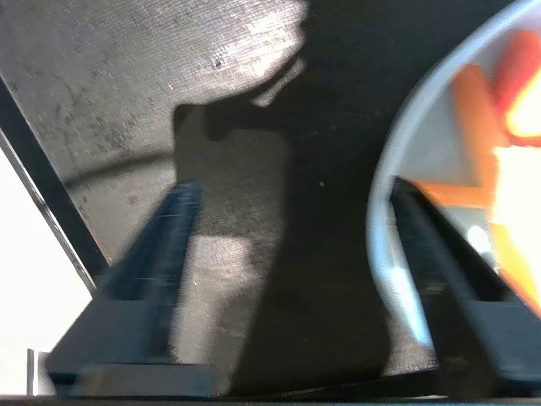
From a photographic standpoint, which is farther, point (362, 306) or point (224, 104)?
point (362, 306)

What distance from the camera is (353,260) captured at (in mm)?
168

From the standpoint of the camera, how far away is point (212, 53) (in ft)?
0.444

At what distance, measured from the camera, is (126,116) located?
0.485 ft

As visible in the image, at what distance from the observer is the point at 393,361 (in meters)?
0.190

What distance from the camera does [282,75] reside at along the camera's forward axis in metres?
0.137

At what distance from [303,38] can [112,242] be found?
0.123 m

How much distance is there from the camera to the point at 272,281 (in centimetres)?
17.8

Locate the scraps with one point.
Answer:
[475,129]

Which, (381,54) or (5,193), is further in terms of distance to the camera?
(5,193)

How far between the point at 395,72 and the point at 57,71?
128mm

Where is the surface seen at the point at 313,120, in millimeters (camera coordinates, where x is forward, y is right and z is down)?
(143, 16, -32)

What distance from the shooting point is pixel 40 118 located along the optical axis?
14.9 cm

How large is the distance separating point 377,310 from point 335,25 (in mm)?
127

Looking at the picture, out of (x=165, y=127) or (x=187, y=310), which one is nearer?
(x=165, y=127)

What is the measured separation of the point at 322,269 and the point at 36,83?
14.3 centimetres

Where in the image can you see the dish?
(397, 169)

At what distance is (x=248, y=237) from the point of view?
169 millimetres

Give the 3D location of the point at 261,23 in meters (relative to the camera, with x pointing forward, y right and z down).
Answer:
(0.130, -0.003, -0.063)
